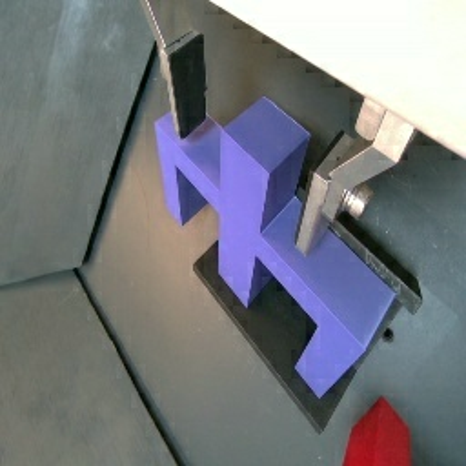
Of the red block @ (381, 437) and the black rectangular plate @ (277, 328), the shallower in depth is the red block.
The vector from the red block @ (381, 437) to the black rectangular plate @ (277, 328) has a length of 2.9 inches.
